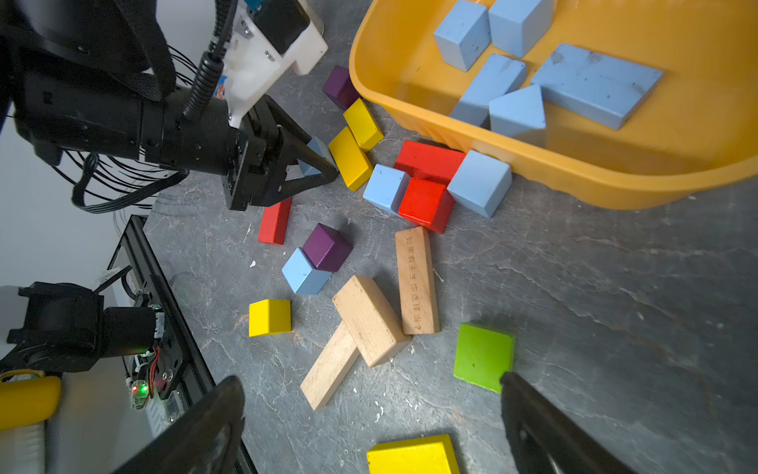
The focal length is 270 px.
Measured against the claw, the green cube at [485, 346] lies right.
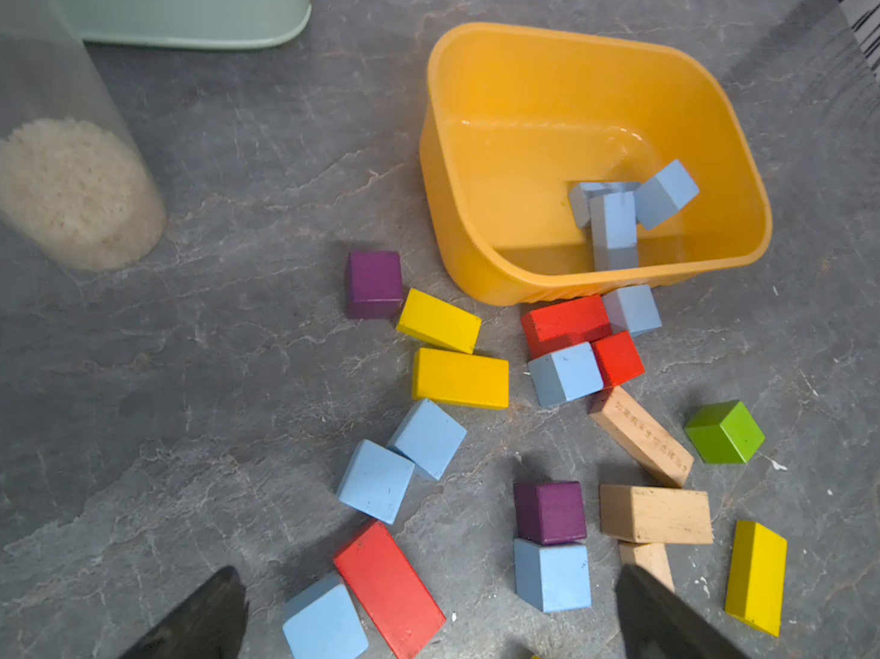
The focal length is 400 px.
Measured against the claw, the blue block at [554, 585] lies right.
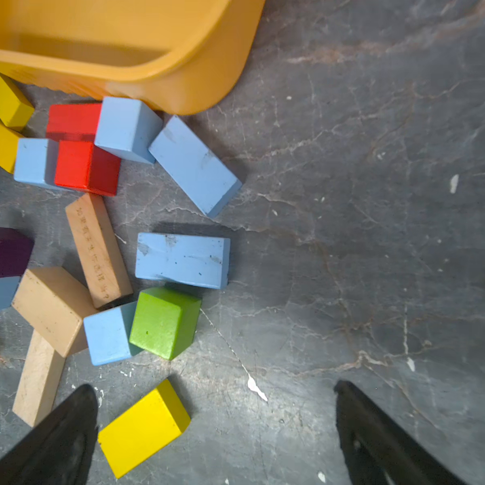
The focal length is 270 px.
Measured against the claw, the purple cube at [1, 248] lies left.
